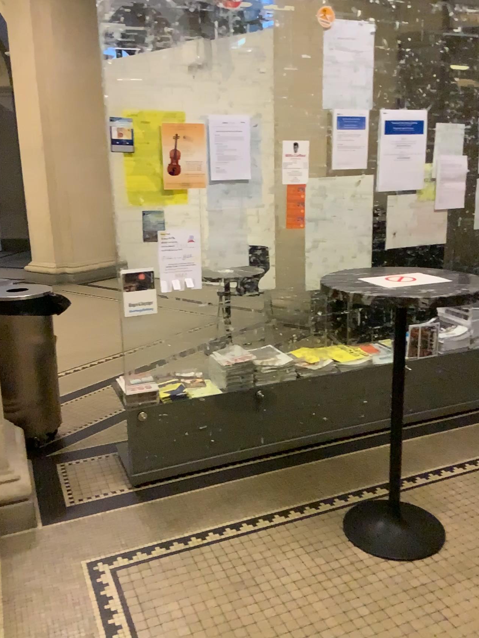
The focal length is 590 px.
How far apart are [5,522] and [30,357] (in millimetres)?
1005

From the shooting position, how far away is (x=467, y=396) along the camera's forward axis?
12.5 ft

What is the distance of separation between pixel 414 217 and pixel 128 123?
66.8 inches

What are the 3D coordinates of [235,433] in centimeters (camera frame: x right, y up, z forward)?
(-2, -62, 323)

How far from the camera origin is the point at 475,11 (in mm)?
3167

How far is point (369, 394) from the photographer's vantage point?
3542mm

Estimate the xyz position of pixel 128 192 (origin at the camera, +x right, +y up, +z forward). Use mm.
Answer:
(-513, 586, 2740)

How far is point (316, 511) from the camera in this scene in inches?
109

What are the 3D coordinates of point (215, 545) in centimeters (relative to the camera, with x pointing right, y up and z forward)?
(-10, -96, 254)

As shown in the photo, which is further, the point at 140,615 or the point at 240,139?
the point at 240,139

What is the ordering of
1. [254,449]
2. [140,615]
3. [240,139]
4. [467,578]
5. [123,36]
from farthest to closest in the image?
[254,449]
[240,139]
[123,36]
[467,578]
[140,615]

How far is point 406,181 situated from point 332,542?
1.95 metres

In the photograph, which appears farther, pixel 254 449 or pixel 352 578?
pixel 254 449

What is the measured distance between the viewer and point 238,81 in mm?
2783

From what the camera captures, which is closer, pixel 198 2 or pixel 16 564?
pixel 16 564

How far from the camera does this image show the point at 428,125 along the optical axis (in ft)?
10.7

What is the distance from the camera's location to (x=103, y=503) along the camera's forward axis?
2.85 metres

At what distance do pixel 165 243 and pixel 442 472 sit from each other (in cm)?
182

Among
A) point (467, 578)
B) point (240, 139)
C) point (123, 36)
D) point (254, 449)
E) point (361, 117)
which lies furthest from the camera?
point (254, 449)

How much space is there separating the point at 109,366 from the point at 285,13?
9.87 ft

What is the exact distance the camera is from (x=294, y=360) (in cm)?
332

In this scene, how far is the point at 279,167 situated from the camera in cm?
296

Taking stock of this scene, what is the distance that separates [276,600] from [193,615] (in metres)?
0.31
